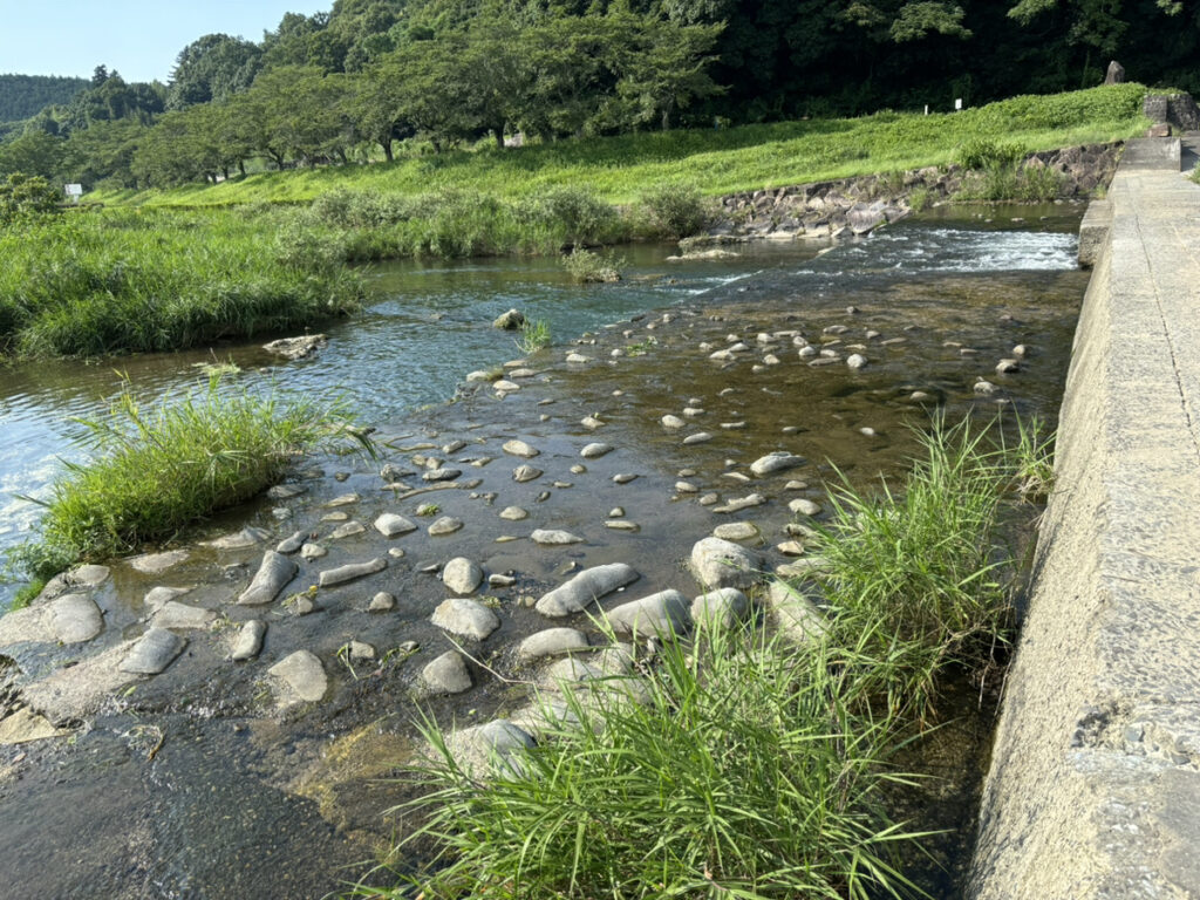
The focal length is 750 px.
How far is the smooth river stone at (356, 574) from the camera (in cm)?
423.4
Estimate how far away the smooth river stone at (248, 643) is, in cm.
367.2
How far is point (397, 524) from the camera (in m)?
4.80
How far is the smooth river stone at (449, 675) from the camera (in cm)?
328.1
